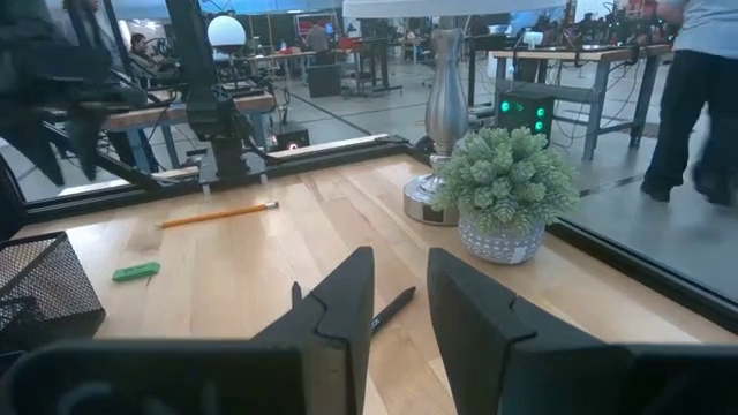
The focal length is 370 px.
### How far forward must the end effector still travel before its fingertips come level with the black pen at x=404, y=299? Measure in cm. Just the number.
22.5

### For the black pen at x=404, y=299, give the up-or-down offset from the gripper's boresight in the wrist image. Measure in cm. Just the number. Positive means up.
-16.3

